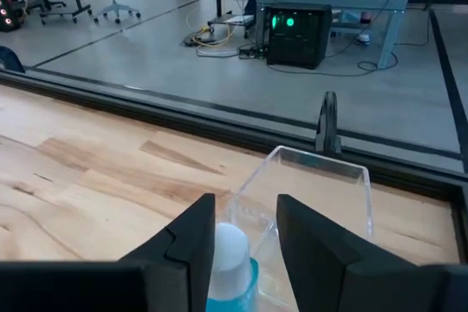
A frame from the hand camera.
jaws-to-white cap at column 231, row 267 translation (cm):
left 1, down 1, back 2
